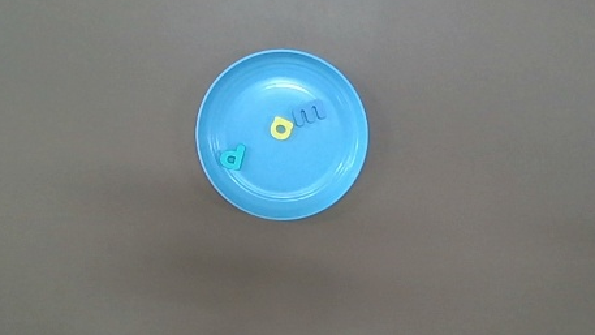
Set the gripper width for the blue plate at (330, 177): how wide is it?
It's about 199 millimetres across.
